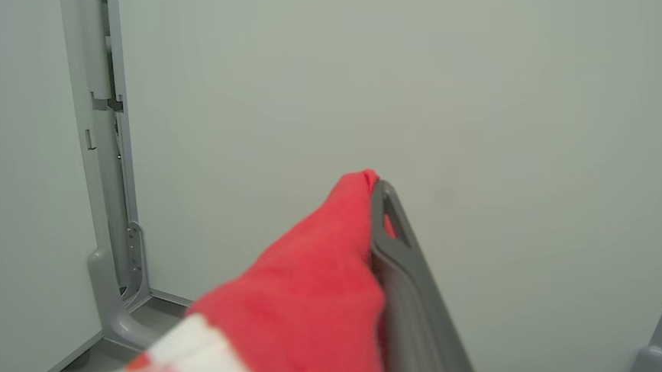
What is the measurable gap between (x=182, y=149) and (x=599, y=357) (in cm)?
80.3

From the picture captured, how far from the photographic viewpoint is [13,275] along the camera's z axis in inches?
22.38

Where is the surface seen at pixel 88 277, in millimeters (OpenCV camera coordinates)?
(-427, 160, 691)

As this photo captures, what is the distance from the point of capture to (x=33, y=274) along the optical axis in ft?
1.957

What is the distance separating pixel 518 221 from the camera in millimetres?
560

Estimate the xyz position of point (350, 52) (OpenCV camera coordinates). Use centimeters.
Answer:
(3.0, -20.3, 55.2)

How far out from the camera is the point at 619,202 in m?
0.505

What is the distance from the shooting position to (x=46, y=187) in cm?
58.6

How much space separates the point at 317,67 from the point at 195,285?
1.758 ft

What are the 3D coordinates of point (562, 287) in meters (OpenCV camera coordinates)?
(0.361, 0.159, 0.571)

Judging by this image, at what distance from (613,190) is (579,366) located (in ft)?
1.010

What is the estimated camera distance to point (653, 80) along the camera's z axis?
44.1 cm

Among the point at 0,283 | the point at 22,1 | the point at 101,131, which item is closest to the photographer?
the point at 22,1

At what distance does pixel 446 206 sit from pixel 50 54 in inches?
24.95

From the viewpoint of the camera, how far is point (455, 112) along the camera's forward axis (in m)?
0.537

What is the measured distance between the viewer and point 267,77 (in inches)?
24.07

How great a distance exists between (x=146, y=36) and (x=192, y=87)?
0.119m

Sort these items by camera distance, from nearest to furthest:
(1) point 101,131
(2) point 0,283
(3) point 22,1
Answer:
(3) point 22,1 < (2) point 0,283 < (1) point 101,131

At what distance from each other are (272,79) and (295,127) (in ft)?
0.283

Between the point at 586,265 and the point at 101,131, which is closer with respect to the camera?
the point at 586,265

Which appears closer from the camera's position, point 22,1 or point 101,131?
point 22,1

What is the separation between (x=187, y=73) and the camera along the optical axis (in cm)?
65.8

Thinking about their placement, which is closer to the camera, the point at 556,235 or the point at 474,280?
the point at 556,235
